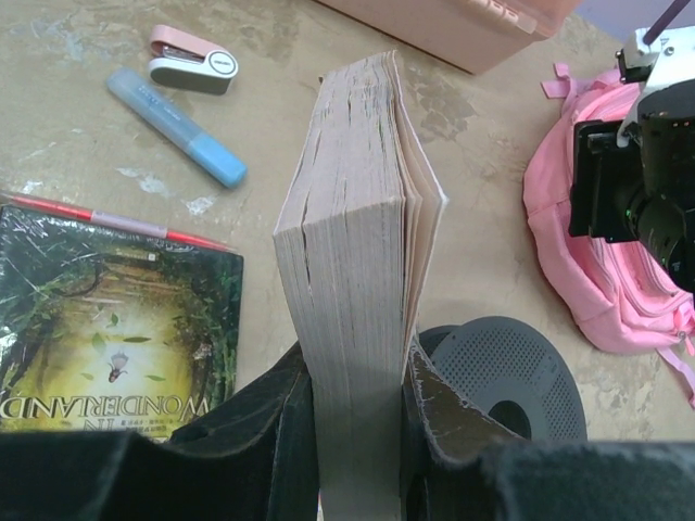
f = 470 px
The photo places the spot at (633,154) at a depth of 328 millimetres.
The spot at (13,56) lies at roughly 349 millimetres from the camera.
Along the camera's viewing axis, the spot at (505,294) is 508 millimetres out.
